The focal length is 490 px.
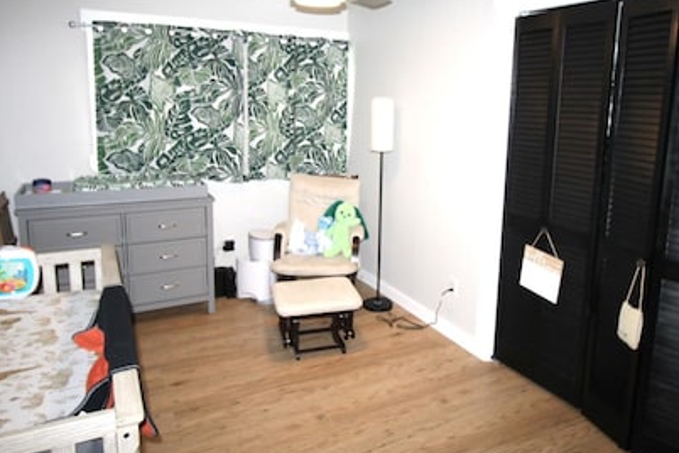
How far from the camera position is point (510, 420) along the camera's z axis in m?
2.59

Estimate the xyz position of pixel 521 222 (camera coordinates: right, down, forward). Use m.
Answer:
(1.05, -0.03, 2.79)

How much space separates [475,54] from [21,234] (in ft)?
9.99

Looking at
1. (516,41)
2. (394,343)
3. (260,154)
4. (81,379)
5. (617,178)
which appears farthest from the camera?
(260,154)

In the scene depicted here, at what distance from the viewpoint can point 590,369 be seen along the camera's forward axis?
8.31ft

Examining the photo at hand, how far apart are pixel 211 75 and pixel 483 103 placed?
6.99 ft

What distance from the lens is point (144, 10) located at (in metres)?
3.60

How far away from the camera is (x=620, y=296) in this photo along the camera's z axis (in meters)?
2.30

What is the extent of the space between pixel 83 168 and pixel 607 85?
3506mm

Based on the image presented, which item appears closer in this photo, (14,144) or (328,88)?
(14,144)

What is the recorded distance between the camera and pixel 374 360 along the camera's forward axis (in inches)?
124

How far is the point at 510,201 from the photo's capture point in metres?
2.83

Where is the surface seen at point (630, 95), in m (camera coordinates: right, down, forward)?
(1.31, -0.59, 2.11)

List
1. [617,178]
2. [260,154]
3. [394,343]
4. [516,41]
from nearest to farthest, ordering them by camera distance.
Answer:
[617,178] → [516,41] → [394,343] → [260,154]

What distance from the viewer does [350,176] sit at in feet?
13.6

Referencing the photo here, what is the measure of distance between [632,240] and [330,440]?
1.69 metres

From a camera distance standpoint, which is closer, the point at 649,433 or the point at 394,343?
the point at 649,433

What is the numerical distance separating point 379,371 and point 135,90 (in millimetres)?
2619

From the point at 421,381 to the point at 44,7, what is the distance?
3512 mm

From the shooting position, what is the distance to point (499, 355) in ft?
10.2

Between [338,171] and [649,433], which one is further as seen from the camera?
[338,171]

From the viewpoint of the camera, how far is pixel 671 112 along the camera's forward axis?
6.41 feet

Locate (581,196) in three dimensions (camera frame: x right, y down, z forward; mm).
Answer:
(1222, -154, 2420)
